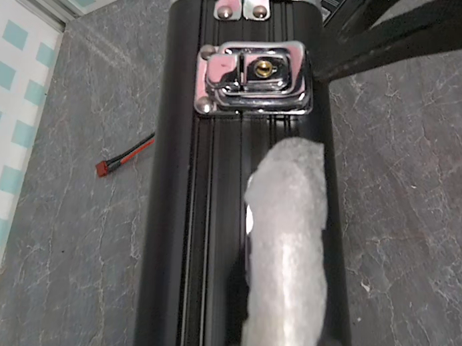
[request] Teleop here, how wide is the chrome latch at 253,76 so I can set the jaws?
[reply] 2.4 cm
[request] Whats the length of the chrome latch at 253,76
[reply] 3.8 cm
